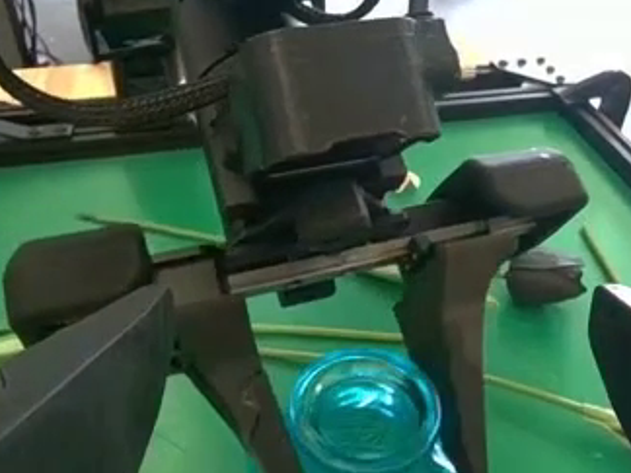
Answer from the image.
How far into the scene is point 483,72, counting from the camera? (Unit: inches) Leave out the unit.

23.2

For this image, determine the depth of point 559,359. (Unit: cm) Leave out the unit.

36.2

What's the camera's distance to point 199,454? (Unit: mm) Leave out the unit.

321

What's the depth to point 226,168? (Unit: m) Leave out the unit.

0.207

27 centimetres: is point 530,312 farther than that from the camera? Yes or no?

Yes

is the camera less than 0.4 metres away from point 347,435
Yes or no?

Yes

